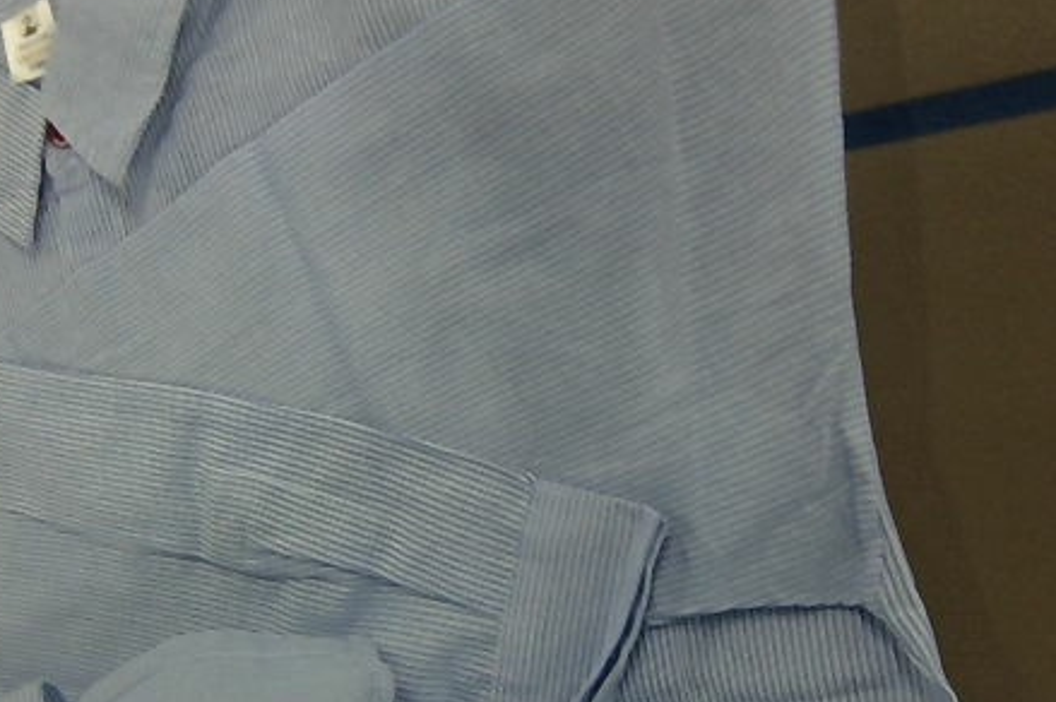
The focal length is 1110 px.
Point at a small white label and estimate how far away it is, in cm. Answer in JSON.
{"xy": [27, 32], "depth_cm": 41.1}
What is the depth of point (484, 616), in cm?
35.6
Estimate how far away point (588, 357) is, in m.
0.340
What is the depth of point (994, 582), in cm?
30.6
